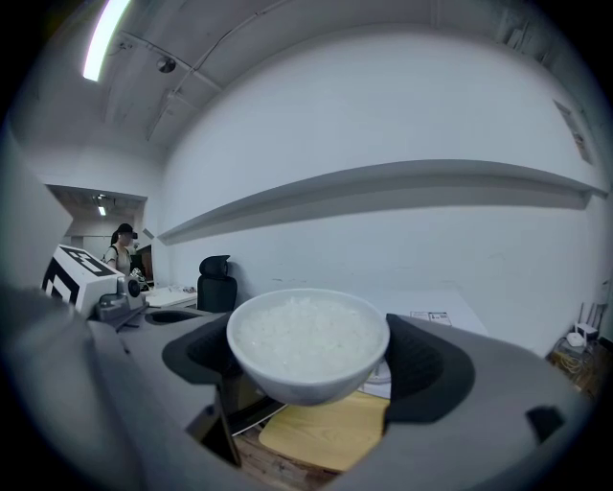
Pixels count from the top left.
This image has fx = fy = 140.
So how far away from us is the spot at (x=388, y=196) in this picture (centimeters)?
65.2 cm, roughly.
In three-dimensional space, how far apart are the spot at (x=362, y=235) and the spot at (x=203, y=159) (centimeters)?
Estimated: 152.6 cm.
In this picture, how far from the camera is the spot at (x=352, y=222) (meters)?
That's 0.723 m.
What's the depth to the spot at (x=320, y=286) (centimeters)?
It's roughly 78.0 cm from the lens.
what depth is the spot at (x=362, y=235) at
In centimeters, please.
Somewhere near 70.2 cm.
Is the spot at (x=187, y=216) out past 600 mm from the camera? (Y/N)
Y
